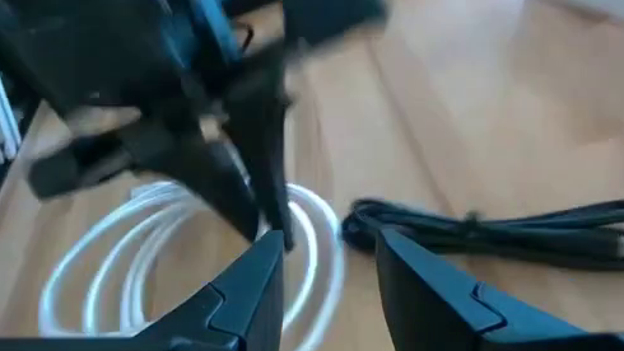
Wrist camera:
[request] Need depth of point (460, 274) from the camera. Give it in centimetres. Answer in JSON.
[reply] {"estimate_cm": 7.8}
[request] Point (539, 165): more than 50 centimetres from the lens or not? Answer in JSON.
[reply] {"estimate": false}
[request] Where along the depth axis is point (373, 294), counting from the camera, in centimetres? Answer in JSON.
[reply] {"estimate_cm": 21.8}
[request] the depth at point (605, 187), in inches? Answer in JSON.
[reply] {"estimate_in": 8.6}
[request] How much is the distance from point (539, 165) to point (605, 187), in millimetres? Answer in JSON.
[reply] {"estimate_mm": 33}
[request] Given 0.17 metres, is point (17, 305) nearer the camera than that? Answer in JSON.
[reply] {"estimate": false}
